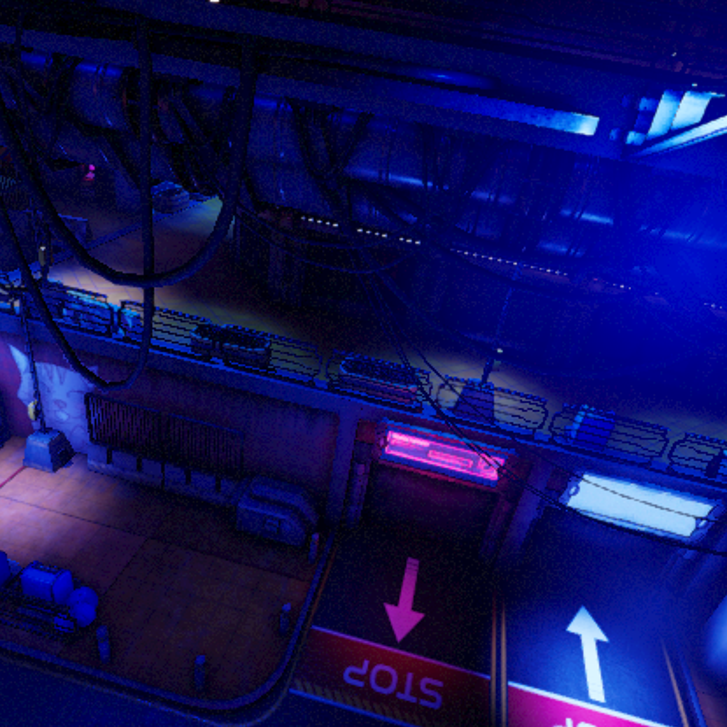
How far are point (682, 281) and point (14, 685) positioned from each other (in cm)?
1495

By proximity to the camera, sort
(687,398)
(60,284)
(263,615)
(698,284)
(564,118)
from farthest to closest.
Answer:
(687,398) > (60,284) > (263,615) > (698,284) > (564,118)

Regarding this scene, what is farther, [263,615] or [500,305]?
[500,305]

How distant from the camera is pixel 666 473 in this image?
14.1 meters

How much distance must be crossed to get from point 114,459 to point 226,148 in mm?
13150

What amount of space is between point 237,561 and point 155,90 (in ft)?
40.3

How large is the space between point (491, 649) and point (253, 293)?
14370 mm

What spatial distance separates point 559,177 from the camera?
250 inches

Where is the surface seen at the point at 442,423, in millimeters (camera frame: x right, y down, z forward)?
(2087, 1607, 14680)

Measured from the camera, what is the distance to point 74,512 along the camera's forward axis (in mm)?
16145

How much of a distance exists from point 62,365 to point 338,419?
28.2 feet

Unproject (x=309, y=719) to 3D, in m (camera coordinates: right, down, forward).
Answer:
(-1.21, 7.98, 12.11)

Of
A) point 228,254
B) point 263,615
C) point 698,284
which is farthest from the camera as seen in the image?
point 228,254

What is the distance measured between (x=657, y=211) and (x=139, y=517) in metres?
15.4

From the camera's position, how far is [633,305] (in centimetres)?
1858

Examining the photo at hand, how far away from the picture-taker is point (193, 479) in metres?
17.1

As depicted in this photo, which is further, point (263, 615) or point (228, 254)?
point (228, 254)

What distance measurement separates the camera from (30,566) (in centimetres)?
1300

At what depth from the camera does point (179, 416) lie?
16280mm

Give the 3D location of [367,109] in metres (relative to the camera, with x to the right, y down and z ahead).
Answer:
(0.04, -2.44, 5.57)

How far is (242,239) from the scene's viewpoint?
902 inches

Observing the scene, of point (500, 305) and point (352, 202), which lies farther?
point (500, 305)

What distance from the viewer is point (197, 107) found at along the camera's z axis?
6966 millimetres
